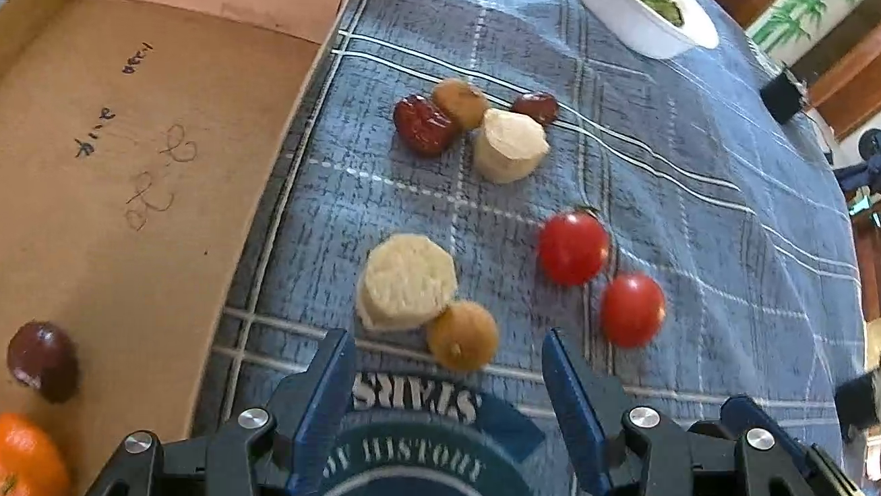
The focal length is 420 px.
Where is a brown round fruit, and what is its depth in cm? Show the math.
Position in the image: (462, 336)
Opposite edges: (437, 361), (491, 314)
Size in the image = √((491 − 437)² + (361 − 314)²) = 72 px
True size ≈ 2.5 cm
Depth = focal length × true size ÷ size in the image = 420 × 2.5 ÷ 72 = 14.6 cm
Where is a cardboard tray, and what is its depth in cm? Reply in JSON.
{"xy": [106, 132], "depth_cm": 13.5}
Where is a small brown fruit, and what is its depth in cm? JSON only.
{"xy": [459, 98], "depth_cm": 18.5}
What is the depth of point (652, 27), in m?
0.262
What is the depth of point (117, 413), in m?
0.100
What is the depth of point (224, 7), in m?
0.176
